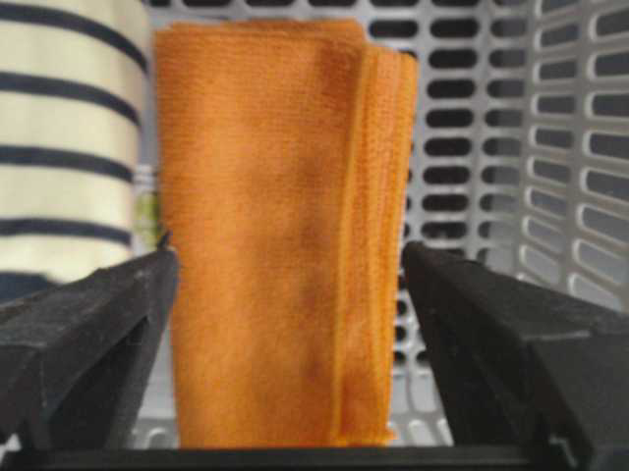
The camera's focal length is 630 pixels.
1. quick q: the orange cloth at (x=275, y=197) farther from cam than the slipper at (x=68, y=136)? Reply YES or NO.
YES
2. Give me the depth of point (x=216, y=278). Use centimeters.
Its depth is about 21.3cm.
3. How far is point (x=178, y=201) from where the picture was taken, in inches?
It's about 8.2in away.
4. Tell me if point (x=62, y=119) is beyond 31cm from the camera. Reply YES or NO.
NO
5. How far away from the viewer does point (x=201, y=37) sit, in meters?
I'd say 0.194m.
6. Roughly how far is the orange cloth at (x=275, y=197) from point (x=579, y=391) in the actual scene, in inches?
About 5.6in apart.
